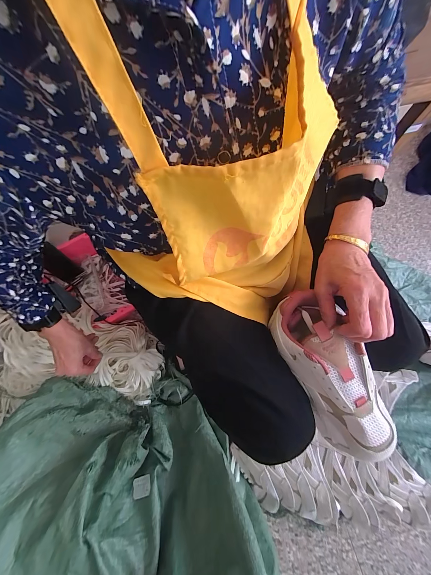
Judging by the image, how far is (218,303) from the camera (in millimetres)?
318

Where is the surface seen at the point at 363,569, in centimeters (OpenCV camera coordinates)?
(38.3, 72.6, 58.4)

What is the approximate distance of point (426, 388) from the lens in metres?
0.671

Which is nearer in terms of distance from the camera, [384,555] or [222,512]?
[222,512]

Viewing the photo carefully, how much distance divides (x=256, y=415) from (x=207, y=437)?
0.376 metres

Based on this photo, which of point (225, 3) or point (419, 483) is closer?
point (225, 3)

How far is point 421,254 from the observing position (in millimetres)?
782

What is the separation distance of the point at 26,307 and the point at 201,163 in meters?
0.352

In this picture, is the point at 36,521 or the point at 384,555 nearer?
the point at 36,521

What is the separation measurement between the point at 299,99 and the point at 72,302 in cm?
46.6

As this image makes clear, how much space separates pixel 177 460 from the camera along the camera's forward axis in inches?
23.81

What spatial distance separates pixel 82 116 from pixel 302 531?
941 mm

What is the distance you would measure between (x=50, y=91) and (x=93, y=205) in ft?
0.274

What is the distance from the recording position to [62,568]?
0.456m

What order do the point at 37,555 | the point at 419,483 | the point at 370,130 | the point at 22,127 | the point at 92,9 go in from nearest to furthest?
the point at 92,9 < the point at 22,127 < the point at 370,130 < the point at 37,555 < the point at 419,483

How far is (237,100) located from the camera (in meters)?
0.172

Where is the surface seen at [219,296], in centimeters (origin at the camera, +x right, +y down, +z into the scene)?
(0.5, 1.3, 31.7)

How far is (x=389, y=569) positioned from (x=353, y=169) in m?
0.960

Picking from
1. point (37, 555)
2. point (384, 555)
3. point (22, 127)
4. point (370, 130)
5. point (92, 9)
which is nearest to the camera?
point (92, 9)

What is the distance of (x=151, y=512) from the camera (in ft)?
1.703

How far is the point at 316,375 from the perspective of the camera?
28.7 cm

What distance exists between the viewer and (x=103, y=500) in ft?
1.707

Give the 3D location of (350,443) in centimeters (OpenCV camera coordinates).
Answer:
(17.9, 20.7, 30.1)
